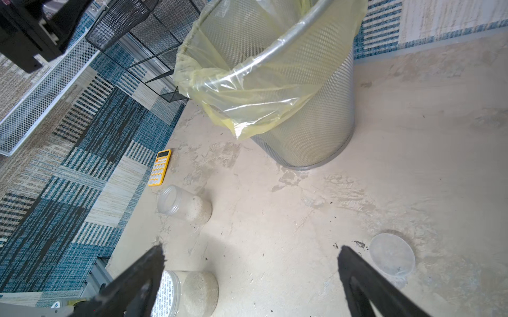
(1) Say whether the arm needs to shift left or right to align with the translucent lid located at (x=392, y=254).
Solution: Going by the photo, right.
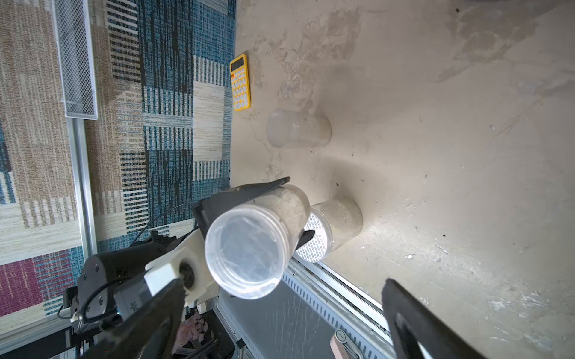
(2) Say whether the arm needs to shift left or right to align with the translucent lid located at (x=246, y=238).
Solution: Going by the photo, left.
